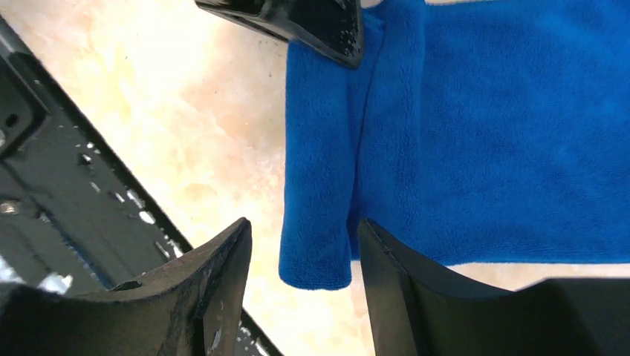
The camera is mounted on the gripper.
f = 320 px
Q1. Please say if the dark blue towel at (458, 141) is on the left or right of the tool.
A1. right

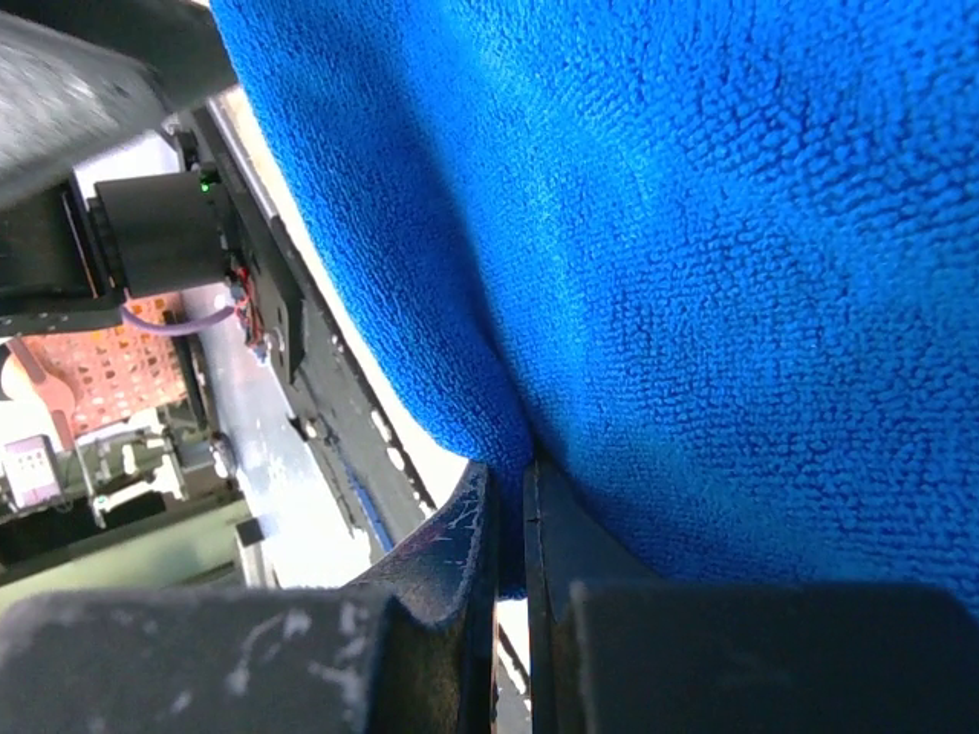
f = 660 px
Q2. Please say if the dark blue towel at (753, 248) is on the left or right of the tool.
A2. right

